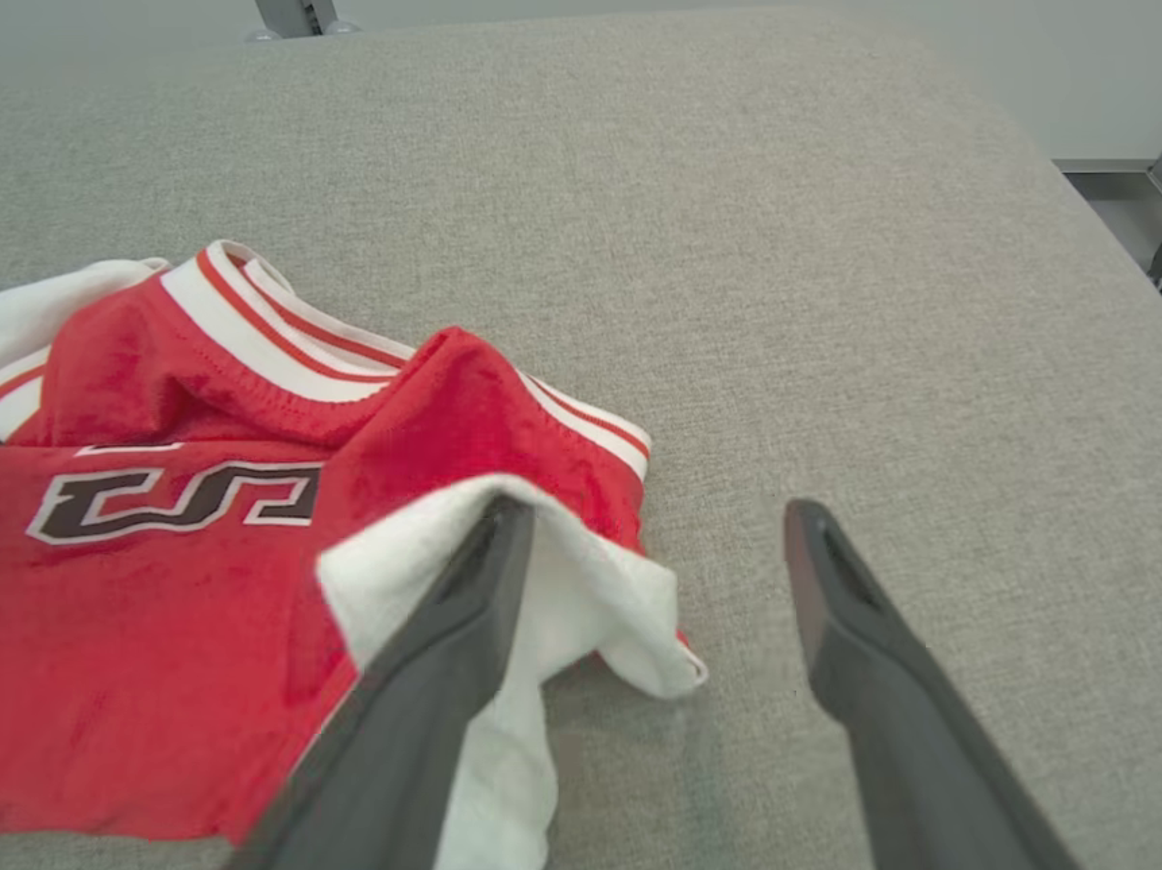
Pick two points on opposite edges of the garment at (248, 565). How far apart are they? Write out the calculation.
True size ≈ 14.2 cm
Endpoints: (208, 837), (290, 287)
Size in pixels = sqrt((290 - 208)^2 + (837 - 287)^2) = 556 px
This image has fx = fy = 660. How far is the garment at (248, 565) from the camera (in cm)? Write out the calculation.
Distance from the camera = focal length * true size / size in pixels = 660 * 14.2 / 556 = 16.9 cm
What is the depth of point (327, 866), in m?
0.056
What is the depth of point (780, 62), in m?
0.342
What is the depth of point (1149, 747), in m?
0.181
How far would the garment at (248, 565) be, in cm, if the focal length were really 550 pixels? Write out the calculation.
Distance from the camera = focal length * true size / size in pixels = 550 * 14.2 / 556 = 14.0 cm
